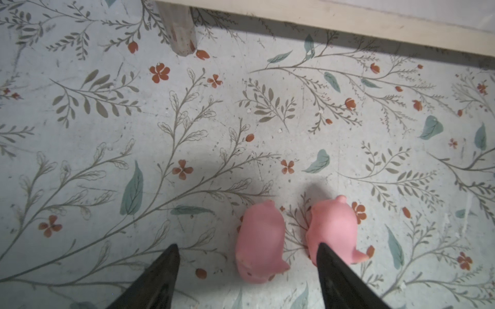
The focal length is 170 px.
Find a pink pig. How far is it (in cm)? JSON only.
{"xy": [260, 262], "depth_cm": 10.2}
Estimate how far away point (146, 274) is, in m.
0.071
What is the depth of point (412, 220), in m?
0.151
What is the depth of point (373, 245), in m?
0.141
